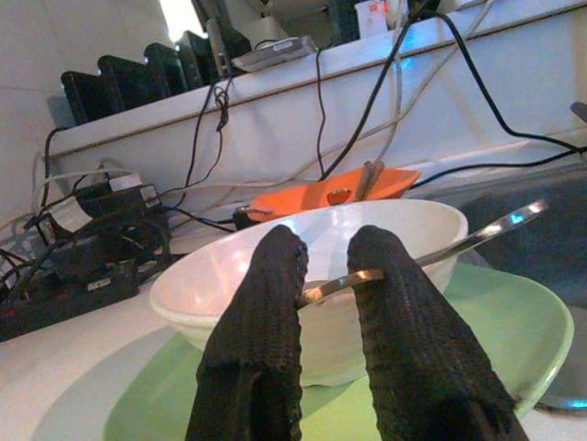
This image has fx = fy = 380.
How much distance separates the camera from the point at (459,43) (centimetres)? Its depth is about 44.3 cm.
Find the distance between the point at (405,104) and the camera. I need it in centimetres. About 53.6 cm from the camera.
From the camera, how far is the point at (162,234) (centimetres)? The camera is 50.8 cm from the point at (162,234).
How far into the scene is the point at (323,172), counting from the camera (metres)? It's roughly 0.580 m from the lens.
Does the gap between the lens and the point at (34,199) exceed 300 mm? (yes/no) yes
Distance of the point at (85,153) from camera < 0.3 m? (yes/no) no
